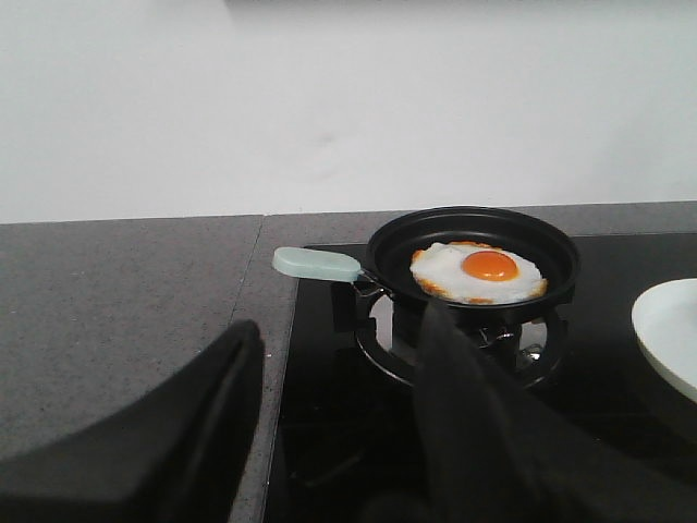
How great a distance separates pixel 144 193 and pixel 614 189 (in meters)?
0.625

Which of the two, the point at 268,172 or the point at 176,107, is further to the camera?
the point at 268,172

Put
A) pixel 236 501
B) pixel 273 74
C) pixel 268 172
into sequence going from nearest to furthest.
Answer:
1. pixel 236 501
2. pixel 273 74
3. pixel 268 172

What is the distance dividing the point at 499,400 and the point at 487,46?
61.1 cm

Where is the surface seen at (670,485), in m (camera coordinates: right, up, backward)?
(0.038, -0.029, -0.063)

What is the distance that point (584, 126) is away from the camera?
2.214ft

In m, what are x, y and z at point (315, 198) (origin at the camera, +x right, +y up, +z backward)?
(-0.046, 0.052, -0.717)

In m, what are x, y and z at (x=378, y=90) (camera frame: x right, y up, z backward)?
(0.035, 0.177, -0.649)

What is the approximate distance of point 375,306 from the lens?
1.613 feet

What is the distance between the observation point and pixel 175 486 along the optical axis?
6.7 cm

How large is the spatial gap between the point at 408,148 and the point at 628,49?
0.910ft

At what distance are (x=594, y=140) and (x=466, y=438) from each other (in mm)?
679

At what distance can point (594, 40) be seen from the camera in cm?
62.4

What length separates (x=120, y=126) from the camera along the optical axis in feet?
2.175

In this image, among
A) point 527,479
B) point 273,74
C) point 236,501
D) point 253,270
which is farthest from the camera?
point 273,74

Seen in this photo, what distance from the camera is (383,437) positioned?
0.371m

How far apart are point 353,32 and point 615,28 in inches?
11.85

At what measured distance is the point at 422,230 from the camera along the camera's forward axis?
495 mm

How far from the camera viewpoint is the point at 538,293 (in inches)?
15.61

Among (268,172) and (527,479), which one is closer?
(527,479)

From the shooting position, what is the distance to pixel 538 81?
646mm

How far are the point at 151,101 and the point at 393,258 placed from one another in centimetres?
38.1
